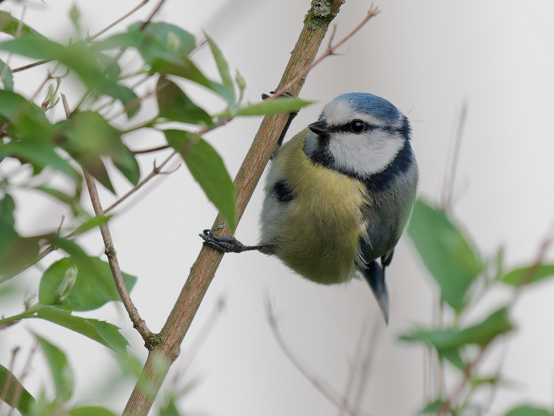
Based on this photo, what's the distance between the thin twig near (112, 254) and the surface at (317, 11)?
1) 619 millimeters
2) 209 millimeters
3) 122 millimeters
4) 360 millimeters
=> 3)
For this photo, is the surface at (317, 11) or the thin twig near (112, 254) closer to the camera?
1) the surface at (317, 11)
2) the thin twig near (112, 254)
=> 2)
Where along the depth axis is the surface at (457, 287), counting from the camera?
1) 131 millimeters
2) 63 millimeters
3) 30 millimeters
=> 1)
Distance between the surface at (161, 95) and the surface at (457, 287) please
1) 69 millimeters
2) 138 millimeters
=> 1)
